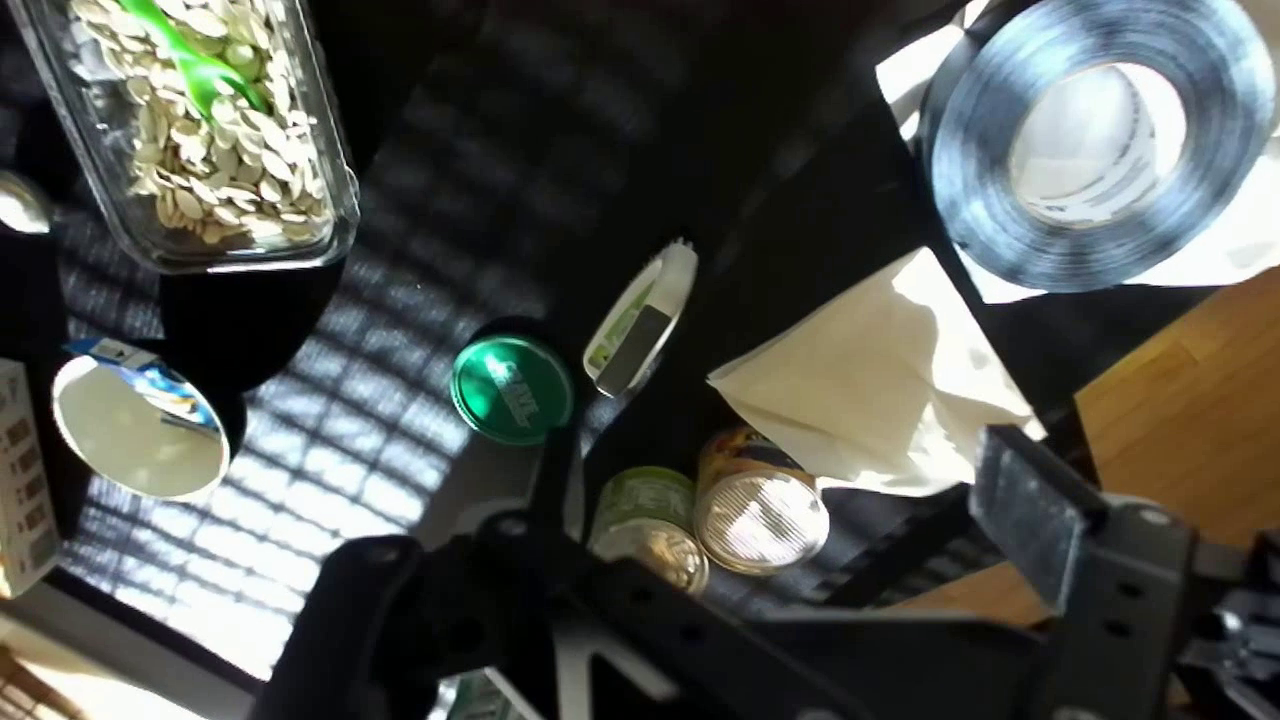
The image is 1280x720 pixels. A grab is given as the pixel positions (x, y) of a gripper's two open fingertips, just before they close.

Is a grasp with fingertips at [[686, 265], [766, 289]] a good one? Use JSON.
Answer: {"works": false, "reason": "finger_hits_object"}

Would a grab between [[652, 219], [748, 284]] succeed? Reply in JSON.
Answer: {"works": false, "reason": "misses"}

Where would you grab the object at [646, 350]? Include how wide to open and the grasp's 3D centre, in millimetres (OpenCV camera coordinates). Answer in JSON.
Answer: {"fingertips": [[596, 297], [686, 357]], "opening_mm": 68, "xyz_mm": [-2, -23, 448]}

